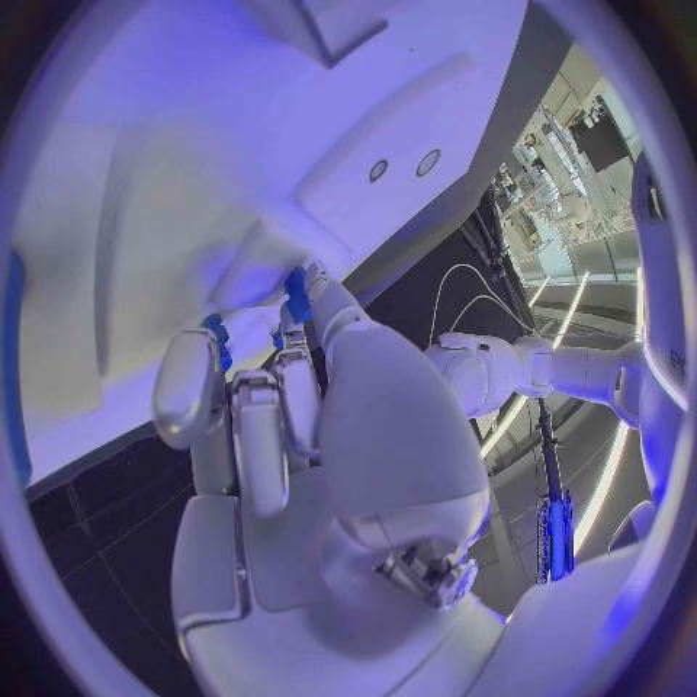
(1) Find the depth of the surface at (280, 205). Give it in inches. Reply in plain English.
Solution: The surface at (280, 205) appears at a camera distance of 3.2 inches.
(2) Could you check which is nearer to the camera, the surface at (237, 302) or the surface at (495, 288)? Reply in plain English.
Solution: Out of the surface at (237, 302) and the surface at (495, 288), closest to the camera is the surface at (237, 302).
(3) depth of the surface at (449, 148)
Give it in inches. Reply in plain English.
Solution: The photo places the surface at (449, 148) at a depth of 4.1 inches.
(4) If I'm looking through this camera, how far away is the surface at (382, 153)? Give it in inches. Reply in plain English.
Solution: The z-distance from the camera to the surface at (382, 153) is 3.2 inches.
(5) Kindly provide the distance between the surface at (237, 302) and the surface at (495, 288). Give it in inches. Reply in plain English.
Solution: In the real scene, the surface at (237, 302) and the surface at (495, 288) are separated by 30.8 inches, point to point.
